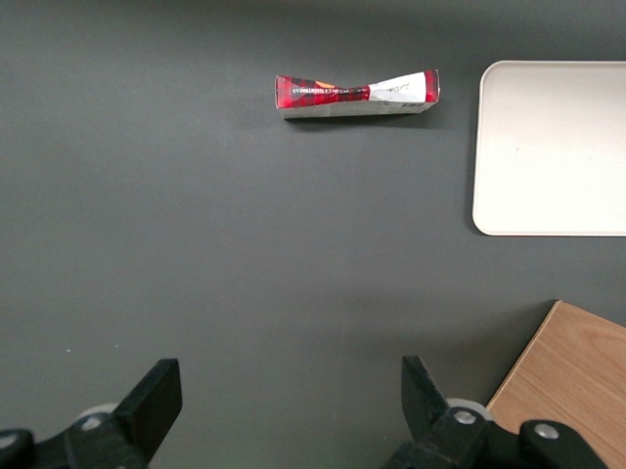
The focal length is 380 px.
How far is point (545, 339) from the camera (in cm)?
60.2
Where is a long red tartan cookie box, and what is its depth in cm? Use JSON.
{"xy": [409, 93], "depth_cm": 48.7}
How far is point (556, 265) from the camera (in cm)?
62.0
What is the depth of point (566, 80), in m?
0.579
